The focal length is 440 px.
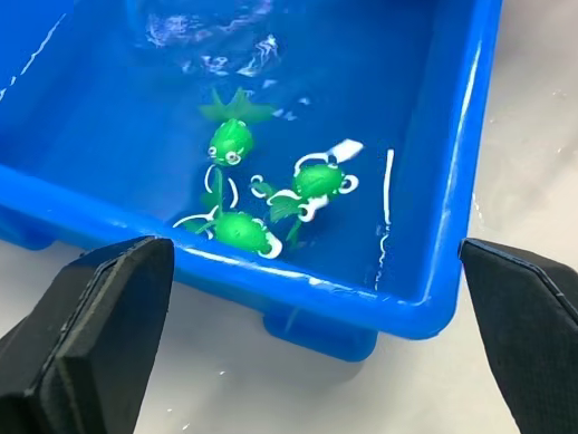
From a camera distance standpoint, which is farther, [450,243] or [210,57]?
[210,57]

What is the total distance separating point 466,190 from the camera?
12.3 cm

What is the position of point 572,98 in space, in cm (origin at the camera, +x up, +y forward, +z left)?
(7.3, 26.1, -17.4)

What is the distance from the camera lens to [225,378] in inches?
6.68

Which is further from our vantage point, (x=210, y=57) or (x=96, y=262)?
(x=210, y=57)

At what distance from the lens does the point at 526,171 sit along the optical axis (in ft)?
0.757

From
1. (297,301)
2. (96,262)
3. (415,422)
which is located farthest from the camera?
(415,422)

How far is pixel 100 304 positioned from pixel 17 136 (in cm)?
16.4

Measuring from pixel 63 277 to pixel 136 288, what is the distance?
0.011 meters

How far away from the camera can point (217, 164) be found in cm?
19.0

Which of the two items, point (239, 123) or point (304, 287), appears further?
point (239, 123)

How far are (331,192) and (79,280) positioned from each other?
12.1 cm

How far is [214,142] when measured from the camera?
7.37 inches

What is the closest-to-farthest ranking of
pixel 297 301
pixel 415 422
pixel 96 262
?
pixel 96 262, pixel 297 301, pixel 415 422

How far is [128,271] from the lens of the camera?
0.238 feet

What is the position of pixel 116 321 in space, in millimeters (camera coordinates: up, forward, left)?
(-16, 66, 26)

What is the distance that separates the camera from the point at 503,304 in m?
0.079

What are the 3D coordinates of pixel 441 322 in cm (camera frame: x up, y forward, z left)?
(-2.6, 10.5, -3.7)

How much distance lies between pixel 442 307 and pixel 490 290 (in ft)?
0.076

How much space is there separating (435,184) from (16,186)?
0.385 feet

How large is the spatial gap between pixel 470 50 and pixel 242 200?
10.3cm

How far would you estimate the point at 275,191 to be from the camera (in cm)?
18.6

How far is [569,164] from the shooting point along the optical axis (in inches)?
9.33
